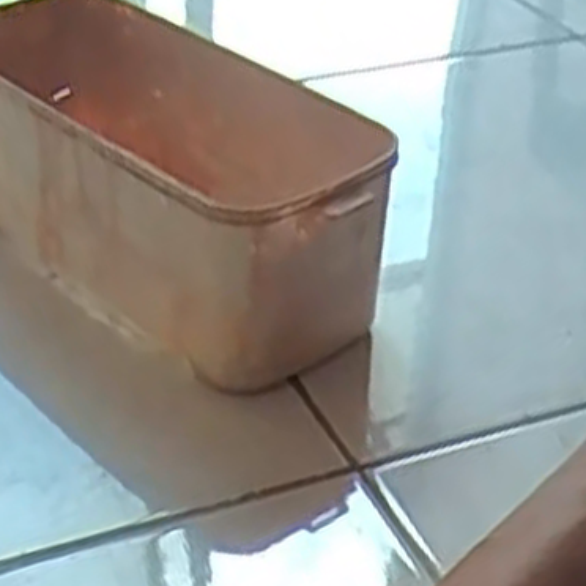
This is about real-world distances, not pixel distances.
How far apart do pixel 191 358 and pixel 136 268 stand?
54mm

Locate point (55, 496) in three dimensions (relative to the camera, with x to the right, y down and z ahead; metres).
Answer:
(-0.107, 0.092, 0.546)

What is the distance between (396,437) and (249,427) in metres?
0.071

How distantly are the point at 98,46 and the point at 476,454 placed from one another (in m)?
0.350

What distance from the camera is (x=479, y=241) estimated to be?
0.737 metres

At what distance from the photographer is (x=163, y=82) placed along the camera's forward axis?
730mm

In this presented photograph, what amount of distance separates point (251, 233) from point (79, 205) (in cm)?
13.0

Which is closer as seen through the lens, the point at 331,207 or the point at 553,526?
the point at 553,526

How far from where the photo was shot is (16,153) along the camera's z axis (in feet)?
2.174

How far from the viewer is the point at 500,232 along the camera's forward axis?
29.44 inches

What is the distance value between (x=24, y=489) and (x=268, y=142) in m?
0.249

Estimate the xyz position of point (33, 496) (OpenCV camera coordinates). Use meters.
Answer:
(-0.117, 0.092, 0.545)

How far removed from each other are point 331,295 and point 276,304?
0.036 metres

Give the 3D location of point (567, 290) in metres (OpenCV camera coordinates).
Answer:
(0.156, -0.001, 0.695)

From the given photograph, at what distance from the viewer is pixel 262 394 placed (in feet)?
1.992

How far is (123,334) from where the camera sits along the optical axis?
650mm

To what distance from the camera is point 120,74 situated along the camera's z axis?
767mm

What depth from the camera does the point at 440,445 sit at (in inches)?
23.10

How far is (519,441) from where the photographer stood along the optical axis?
0.595 m
